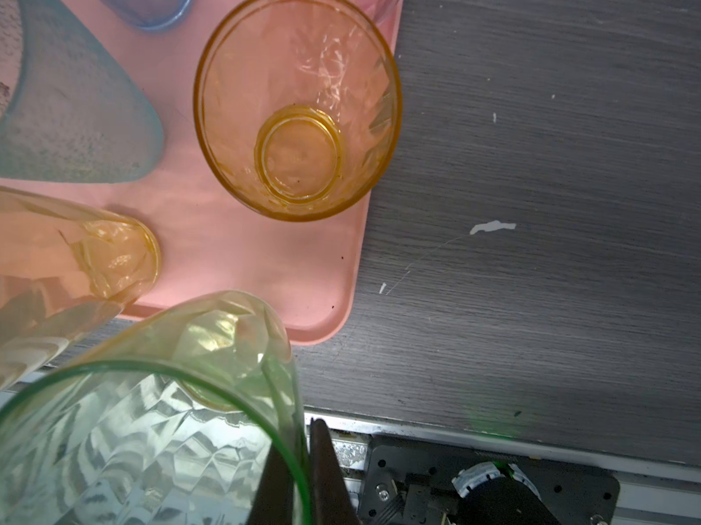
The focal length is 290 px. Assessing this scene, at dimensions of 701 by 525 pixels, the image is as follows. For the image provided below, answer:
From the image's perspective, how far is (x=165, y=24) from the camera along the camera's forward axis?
177mm

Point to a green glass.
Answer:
(134, 432)

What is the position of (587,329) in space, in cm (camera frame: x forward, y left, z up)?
(24.6, -17.4, -4.7)

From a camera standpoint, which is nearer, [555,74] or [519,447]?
[555,74]

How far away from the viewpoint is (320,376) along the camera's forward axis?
0.222 m

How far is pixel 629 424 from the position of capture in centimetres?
26.0

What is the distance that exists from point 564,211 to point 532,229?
0.081ft

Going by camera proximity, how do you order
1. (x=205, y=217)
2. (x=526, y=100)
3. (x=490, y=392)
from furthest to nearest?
(x=490, y=392), (x=526, y=100), (x=205, y=217)

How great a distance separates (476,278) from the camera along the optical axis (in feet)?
0.753

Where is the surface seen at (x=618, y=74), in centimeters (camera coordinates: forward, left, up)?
(22.7, -17.7, 11.9)

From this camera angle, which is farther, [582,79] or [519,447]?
[519,447]

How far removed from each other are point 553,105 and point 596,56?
39 millimetres

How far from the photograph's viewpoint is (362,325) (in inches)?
8.75

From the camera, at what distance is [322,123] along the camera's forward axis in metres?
0.200

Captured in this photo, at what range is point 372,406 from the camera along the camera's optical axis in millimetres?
231

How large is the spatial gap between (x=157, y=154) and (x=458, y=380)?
0.266 meters

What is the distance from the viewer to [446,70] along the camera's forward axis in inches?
8.26

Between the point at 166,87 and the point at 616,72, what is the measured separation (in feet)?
0.995
